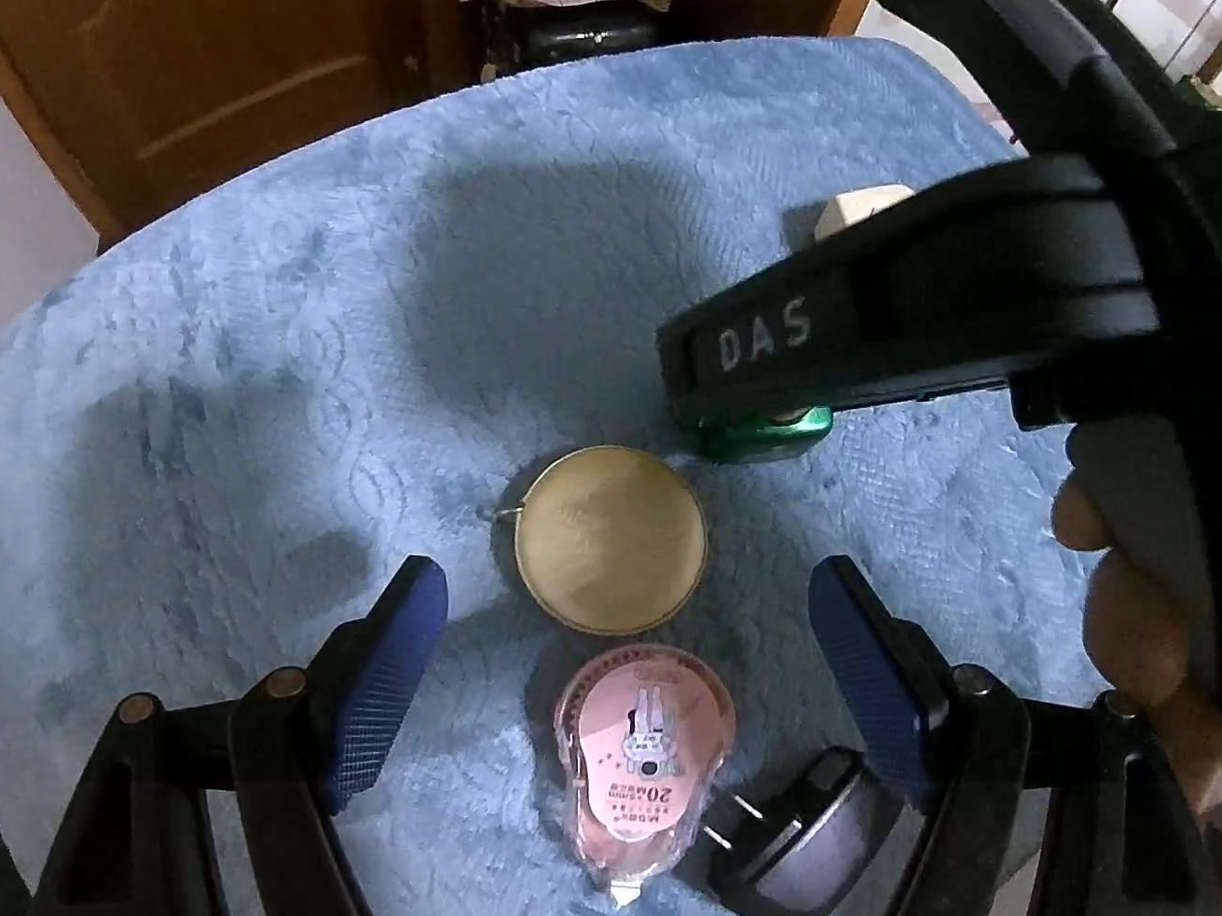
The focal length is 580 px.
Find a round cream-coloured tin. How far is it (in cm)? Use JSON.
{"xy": [611, 540], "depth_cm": 15.1}
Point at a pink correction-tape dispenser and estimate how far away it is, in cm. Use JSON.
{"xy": [643, 760], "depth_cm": 12.8}
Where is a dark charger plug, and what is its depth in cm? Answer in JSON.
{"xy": [794, 843], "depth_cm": 11.7}
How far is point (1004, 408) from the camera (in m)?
0.197
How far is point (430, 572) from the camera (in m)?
0.109
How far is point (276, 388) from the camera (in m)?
0.168
